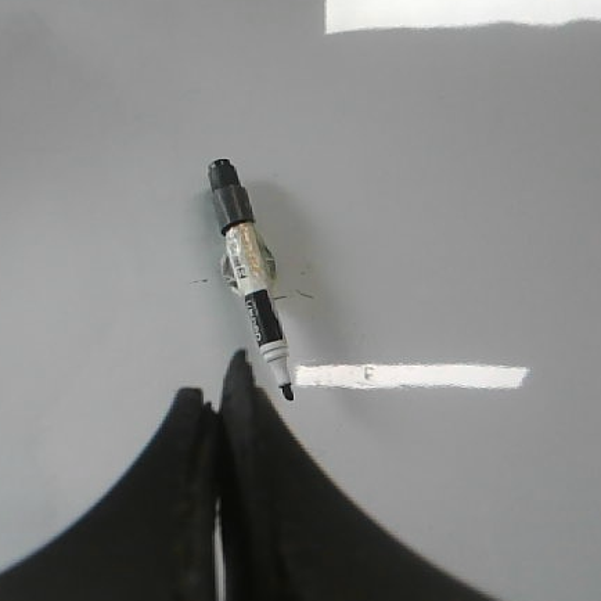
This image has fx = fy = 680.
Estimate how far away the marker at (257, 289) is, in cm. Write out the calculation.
True size ~ 13.6 cm
Endpoints: (218, 159), (291, 399)
Size in the image = sqrt((291 - 218)**2 + (399 - 159)**2) = 251 px
Distance = focal length * true size / size in the image = 680 * 13.6 / 251 = 36.8 cm
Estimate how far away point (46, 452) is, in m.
0.37
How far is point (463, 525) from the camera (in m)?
0.35
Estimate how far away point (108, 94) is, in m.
0.41
